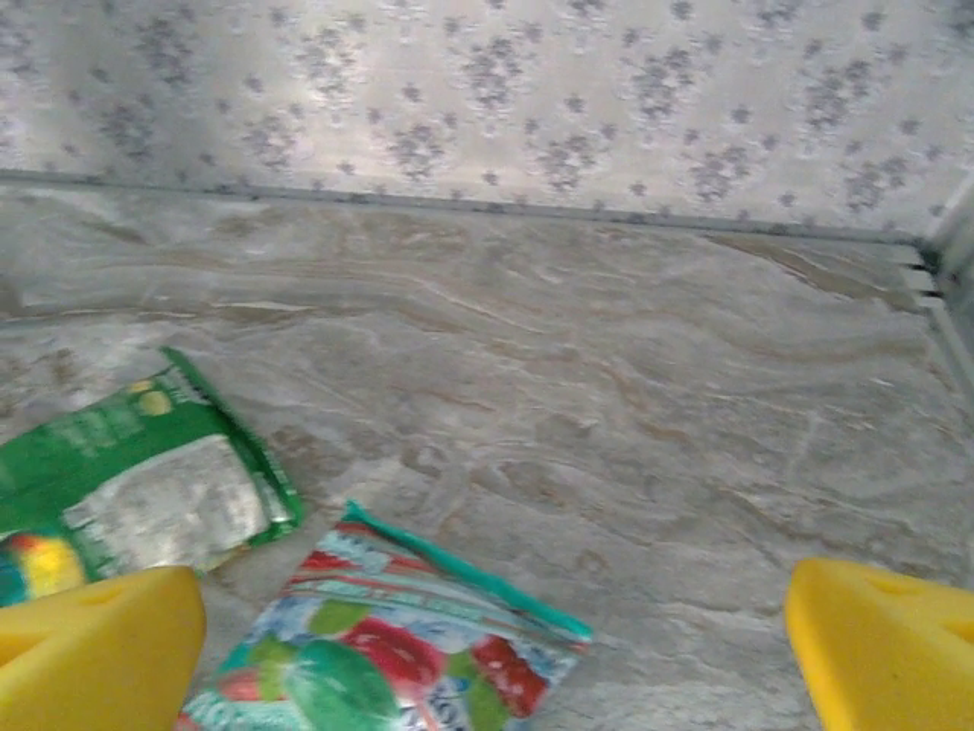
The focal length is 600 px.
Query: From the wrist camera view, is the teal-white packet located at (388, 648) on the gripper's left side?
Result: Yes
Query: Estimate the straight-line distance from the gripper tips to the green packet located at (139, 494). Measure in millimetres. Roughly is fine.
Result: Approximately 237 millimetres
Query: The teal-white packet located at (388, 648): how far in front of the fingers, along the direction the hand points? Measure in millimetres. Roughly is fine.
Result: Approximately 94 millimetres
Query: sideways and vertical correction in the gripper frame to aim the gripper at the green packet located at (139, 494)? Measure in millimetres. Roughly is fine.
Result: Left by 159 millimetres, then down by 95 millimetres
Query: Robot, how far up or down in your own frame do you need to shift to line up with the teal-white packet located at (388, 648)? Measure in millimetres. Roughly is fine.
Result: Down by 127 millimetres
